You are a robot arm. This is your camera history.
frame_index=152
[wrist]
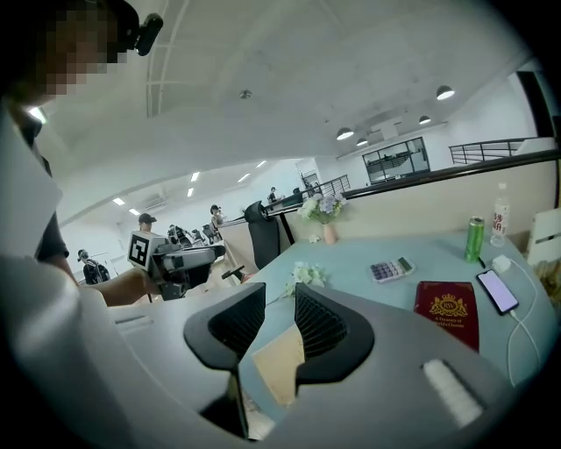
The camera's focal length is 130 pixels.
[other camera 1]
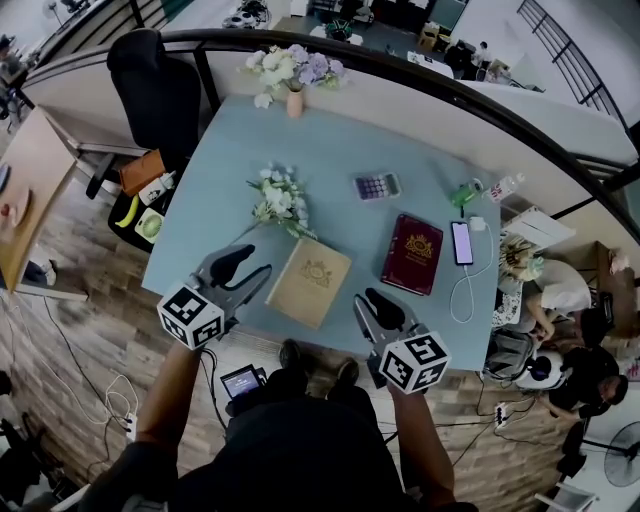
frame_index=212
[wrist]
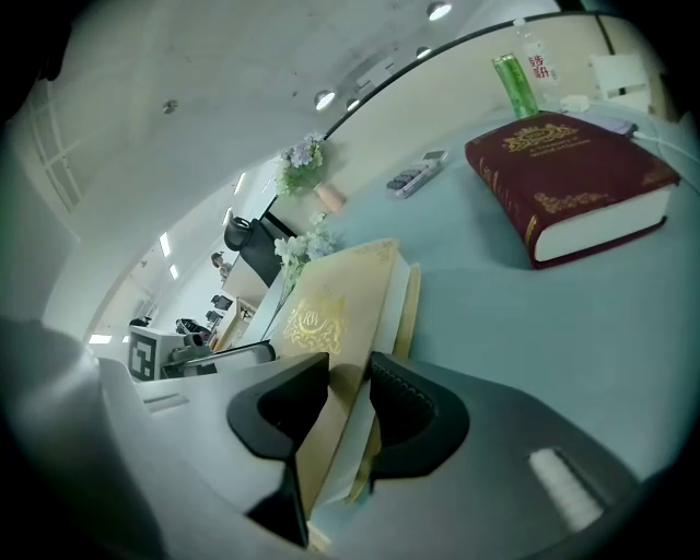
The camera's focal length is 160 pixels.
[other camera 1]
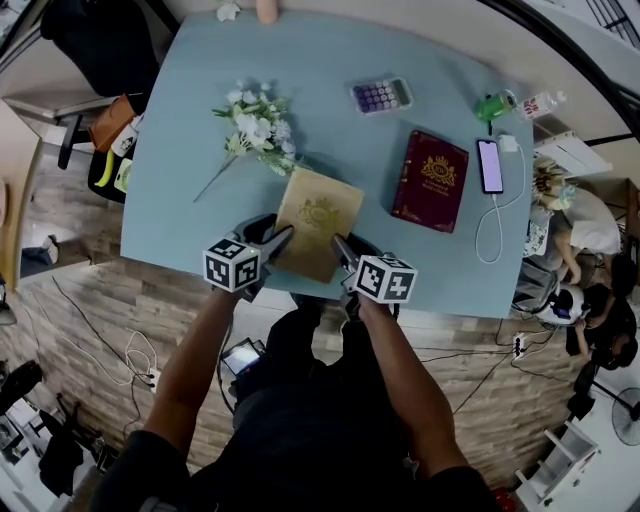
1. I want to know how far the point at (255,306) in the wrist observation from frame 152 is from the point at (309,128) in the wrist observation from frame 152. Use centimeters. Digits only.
540
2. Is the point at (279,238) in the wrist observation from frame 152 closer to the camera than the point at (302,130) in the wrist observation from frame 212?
yes
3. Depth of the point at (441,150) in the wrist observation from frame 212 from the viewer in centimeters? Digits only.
27
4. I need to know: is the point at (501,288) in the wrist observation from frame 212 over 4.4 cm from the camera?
yes
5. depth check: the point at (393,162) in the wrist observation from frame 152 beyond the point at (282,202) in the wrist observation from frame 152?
yes
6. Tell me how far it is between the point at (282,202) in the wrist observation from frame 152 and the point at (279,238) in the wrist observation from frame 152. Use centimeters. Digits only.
263
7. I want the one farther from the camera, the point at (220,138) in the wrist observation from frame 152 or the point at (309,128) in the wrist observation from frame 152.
point at (309,128) in the wrist observation from frame 152
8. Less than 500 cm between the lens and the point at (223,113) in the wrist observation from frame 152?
yes
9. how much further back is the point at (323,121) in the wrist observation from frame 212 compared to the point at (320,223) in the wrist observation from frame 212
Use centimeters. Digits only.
391
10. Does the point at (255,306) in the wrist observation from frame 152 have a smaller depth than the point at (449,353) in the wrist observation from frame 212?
yes
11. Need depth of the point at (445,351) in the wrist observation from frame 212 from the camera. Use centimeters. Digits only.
11
